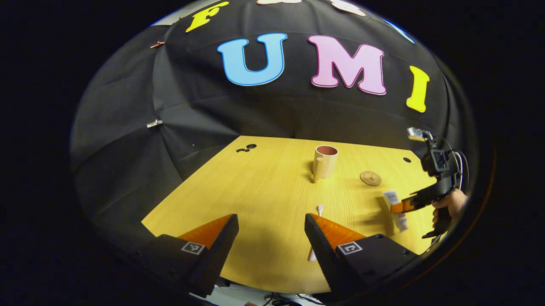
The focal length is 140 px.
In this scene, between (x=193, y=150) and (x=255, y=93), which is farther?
(x=193, y=150)

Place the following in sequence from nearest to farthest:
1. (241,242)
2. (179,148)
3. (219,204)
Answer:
(241,242) < (219,204) < (179,148)

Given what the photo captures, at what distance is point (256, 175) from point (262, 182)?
1.71 inches

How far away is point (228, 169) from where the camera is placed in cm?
49.3

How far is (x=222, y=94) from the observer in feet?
1.937

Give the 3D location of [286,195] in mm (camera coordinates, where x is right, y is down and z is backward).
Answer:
(43, 126, -369)

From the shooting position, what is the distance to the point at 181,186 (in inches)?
15.59

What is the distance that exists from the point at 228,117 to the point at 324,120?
487mm

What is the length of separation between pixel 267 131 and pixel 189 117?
1.441 ft

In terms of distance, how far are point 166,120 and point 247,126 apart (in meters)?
0.466

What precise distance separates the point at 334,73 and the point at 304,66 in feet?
0.426

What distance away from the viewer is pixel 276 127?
68.3 cm

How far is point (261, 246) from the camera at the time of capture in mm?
229

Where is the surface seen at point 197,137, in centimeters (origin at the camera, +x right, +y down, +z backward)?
(-41.5, -11.6, -68.2)

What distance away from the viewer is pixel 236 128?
72.4cm

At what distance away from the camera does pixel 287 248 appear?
220 millimetres

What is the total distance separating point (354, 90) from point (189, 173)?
990 mm

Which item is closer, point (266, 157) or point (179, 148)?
point (266, 157)

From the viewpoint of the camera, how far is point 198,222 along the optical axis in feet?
0.901

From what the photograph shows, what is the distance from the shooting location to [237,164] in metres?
0.522

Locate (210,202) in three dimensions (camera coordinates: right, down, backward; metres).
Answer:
(-0.173, 0.151, -0.342)

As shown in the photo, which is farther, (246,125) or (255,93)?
(246,125)

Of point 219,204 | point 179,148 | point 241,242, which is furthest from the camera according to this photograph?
point 179,148
